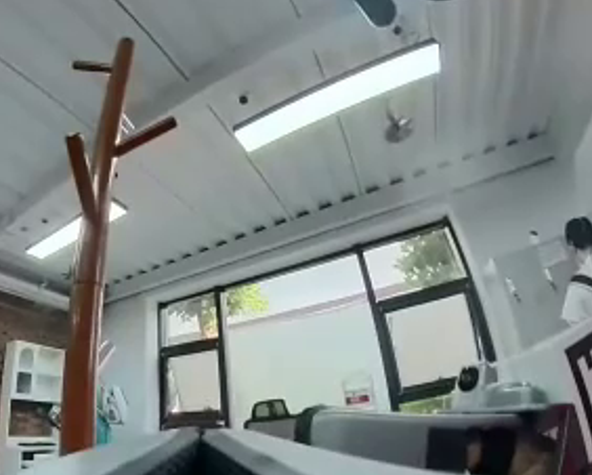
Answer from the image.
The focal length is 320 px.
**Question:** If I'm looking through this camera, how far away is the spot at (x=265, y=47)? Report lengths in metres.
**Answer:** 1.6

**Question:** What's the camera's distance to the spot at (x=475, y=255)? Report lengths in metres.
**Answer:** 3.0

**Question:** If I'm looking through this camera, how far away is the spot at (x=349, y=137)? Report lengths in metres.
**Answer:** 2.6

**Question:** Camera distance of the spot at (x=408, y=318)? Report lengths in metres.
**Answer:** 3.1

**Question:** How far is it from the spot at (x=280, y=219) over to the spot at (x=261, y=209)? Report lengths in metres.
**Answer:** 0.3

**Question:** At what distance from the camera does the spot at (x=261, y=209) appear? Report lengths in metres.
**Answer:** 3.1

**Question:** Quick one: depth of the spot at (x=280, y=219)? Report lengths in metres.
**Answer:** 3.4

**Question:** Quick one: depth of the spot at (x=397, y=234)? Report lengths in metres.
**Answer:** 3.5

